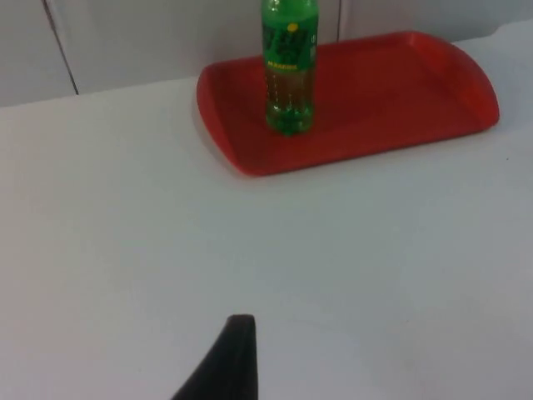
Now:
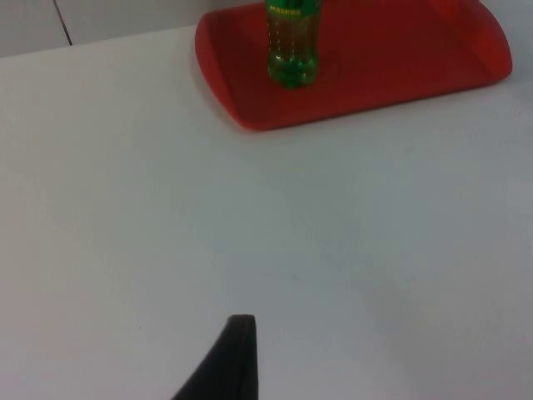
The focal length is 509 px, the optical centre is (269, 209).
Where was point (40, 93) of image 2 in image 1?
[47, 141]
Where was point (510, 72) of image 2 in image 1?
[498, 120]
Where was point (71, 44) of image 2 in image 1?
[76, 93]
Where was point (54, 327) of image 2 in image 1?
[56, 371]
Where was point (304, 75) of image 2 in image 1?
[300, 123]
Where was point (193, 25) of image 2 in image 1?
[196, 76]
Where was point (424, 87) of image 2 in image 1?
[415, 134]
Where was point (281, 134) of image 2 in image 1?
[279, 180]
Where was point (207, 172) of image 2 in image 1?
[208, 216]
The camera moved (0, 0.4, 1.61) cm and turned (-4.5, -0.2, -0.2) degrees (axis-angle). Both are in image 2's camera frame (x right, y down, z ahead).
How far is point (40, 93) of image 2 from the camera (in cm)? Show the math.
Same point in image 1: (47, 141)
Lens distortion: small
Corrected for the turn = (47, 141) rotated by (4.5, 0.2, 0.2) degrees = (46, 99)
Shift in x = 46 - 40 = 6 px, too small to triangulate
Depth ~ 63.5 cm
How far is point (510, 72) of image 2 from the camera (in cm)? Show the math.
Same point in image 1: (498, 120)
Lens distortion: small
Corrected for the turn = (498, 120) rotated by (4.5, 0.2, 0.2) degrees = (504, 79)
Shift in y = 79 - 72 = 7 px, too small to triangulate
Depth ~ 63.6 cm
